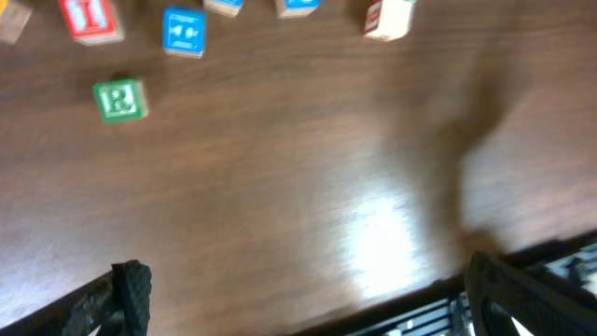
Would the horizontal pixel coordinate of the centre be smaller than that of the block at (118, 94)? Return JSON.
Answer:
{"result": "no"}
If someone looks at a mirrored copy of this photo, which side, right or left, should they search for the block at (118, 94)? Return JSON.
Answer:
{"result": "right"}
In image coordinates where y increases downward, which object has the bigger y value: the cube at (183, 20) or the block at (118, 94)? Return JSON.
Answer:
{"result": "the block"}
